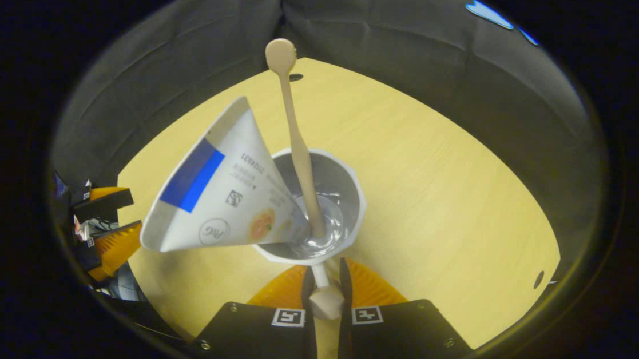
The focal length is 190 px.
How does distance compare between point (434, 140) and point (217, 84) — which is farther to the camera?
point (217, 84)

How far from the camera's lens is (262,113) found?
350mm

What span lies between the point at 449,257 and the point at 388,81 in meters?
0.609

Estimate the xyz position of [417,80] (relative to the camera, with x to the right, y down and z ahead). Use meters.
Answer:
(0.284, -0.343, 0.433)

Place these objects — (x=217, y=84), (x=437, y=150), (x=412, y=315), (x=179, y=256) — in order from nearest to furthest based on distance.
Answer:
(x=412, y=315), (x=179, y=256), (x=437, y=150), (x=217, y=84)

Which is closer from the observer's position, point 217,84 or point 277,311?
point 277,311

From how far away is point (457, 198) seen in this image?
0.734 feet

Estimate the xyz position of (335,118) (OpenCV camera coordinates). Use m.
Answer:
(0.029, -0.126, 0.323)

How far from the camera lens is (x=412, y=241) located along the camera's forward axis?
19.4 cm

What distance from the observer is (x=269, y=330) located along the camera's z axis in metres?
0.049

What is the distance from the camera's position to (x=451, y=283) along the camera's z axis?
158 mm

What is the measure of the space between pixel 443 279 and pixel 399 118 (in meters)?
0.319

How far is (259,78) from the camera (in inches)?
19.09

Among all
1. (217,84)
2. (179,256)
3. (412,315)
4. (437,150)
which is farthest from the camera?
(217,84)

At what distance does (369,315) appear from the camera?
0.199 ft

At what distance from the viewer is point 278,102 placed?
372 millimetres

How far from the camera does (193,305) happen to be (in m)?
0.151

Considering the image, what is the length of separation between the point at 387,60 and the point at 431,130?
1.222ft

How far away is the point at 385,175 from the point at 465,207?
0.138 m

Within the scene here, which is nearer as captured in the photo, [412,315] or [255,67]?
[412,315]

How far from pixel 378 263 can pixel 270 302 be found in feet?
0.478

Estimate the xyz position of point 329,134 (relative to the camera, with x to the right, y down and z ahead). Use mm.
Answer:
(17, -83, 298)

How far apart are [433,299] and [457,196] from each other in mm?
170
